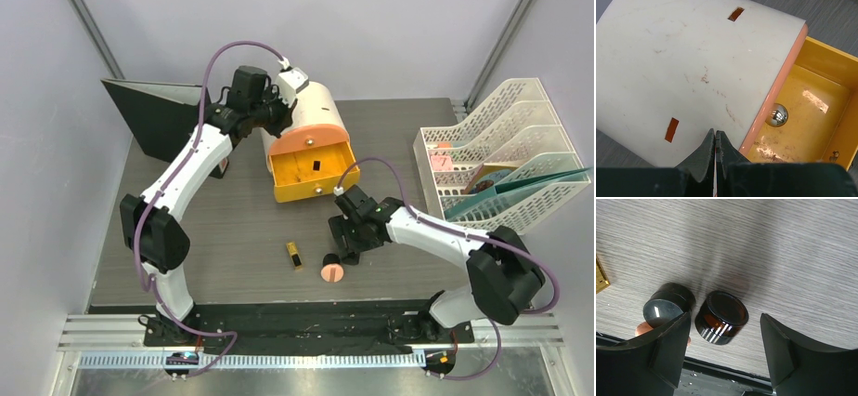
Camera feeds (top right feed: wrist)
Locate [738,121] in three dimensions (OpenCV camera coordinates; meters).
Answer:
(0.008, 0.017, 0.147)

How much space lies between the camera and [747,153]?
153 mm

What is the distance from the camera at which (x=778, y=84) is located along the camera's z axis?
0.154 metres

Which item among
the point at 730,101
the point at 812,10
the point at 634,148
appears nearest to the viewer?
the point at 730,101

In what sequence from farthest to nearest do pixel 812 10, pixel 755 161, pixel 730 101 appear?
pixel 812 10 > pixel 755 161 > pixel 730 101

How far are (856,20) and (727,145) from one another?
449 mm

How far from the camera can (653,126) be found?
0.506 ft

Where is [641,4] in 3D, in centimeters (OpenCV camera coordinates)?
(-6.8, -7.5, 16.1)

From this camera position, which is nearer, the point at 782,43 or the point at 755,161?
the point at 782,43

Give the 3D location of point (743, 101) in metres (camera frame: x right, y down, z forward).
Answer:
(0.012, 0.002, 0.148)

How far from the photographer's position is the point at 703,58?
149 millimetres

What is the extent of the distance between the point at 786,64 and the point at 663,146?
0.115 metres

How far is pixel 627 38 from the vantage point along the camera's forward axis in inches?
6.01

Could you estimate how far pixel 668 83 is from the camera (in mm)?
148

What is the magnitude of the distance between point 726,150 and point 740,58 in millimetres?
76

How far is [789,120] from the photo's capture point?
11.61 inches

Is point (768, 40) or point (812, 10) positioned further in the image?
point (812, 10)

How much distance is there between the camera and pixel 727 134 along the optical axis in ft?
0.483

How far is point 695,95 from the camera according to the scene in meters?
0.147

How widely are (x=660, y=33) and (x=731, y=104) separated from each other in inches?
2.96

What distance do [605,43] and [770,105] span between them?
0.134 m

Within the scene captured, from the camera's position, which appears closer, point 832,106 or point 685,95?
point 685,95

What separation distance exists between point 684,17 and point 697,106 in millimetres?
71
